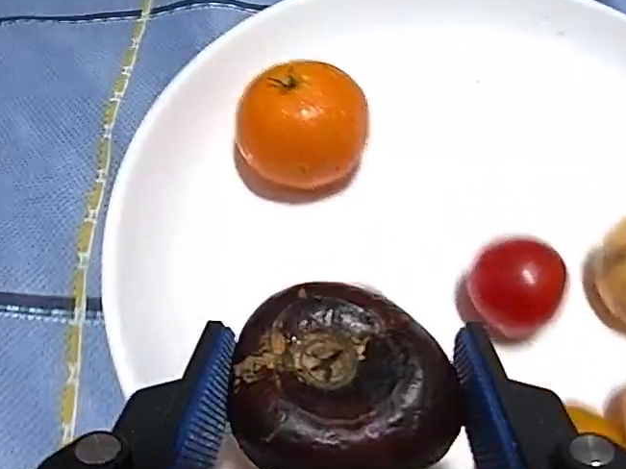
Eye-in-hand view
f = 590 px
* **object width the orange @ (300, 129) (inches):** 1.7
